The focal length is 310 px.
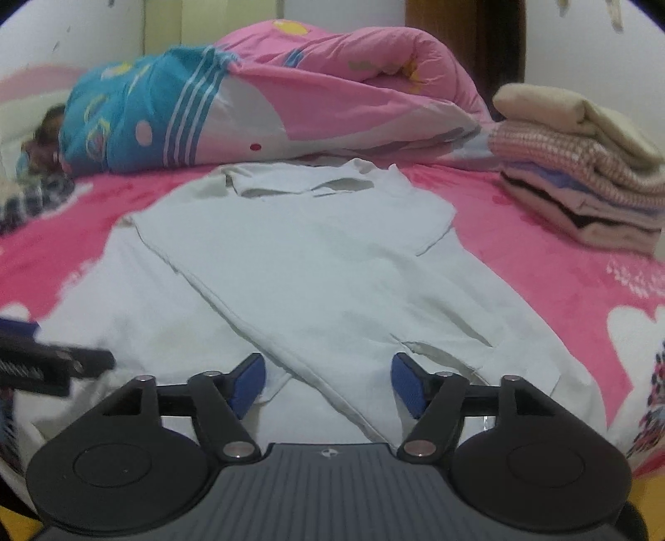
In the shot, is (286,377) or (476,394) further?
(286,377)

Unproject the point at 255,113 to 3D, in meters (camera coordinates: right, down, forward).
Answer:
(-0.128, -0.300, 0.469)

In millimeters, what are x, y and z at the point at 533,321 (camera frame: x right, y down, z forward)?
(133, 23, 172)

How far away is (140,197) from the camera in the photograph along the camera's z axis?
0.44 m

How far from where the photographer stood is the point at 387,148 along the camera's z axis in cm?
54.1

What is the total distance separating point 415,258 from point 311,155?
0.41 meters

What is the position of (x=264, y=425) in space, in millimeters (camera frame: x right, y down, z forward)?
(-30, 63, 131)

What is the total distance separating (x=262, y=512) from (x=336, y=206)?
1.071 ft

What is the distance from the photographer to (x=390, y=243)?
244 mm

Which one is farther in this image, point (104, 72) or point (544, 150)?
point (104, 72)

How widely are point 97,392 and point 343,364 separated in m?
0.14

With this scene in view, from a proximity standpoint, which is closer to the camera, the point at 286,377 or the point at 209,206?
the point at 286,377

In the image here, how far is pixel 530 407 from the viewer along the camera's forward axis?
0.07 m

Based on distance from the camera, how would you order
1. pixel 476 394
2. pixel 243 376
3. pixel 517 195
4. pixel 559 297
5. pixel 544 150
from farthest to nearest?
pixel 517 195 → pixel 544 150 → pixel 559 297 → pixel 243 376 → pixel 476 394

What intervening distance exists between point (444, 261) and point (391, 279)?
0.147 ft

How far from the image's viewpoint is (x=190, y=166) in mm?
562

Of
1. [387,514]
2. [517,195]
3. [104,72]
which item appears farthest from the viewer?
[104,72]

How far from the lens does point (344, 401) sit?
5.51 inches

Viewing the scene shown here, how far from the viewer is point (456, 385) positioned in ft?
0.28

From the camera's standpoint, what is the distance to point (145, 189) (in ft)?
1.56

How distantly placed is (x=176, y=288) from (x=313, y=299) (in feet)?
0.33

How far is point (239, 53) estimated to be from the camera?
1.914ft

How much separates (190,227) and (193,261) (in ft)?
0.28
